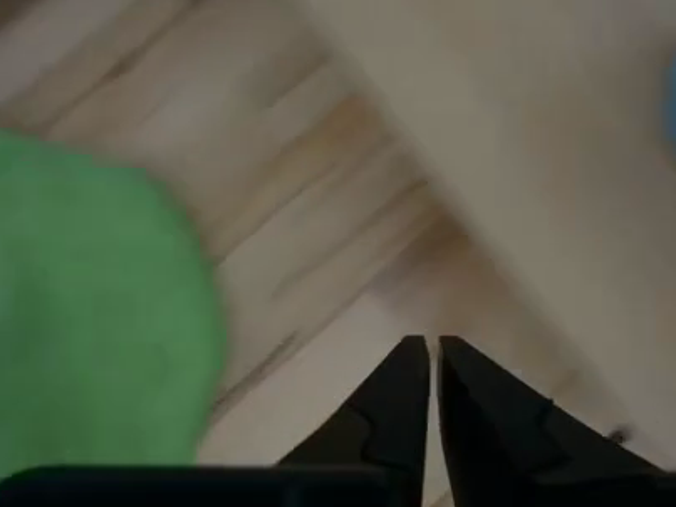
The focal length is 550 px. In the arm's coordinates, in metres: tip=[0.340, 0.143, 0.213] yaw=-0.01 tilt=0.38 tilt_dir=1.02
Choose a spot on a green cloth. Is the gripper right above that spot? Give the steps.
Green cloth: at (39, 321)
Spot straight below the gripper: (335, 297)
Gap right in the image: about -0.159 m
Gap up in the image: about -0.010 m
Image right, in the arm's axes = (cos(yaw), sin(yaw)) = (cos(-0.01), sin(-0.01)) = (1.000, -0.010)
Image up, in the arm's axes = (-sin(yaw), cos(yaw)) = (0.010, 1.000)
Move = gap right * image right + gap up * image up = -0.159 * (1.000, -0.010) + (-0.010) * (0.010, 1.000) = (-0.159, -0.008) m
Target = tip + move = (0.340, 0.143) + (-0.159, -0.008) = (0.181, 0.135) m
Distance to move = sqrt((-0.159)^2 + (-0.008)^2) = 0.159 m
Lined up (within 0.02 m)? 0.159 >= 0.02, so no
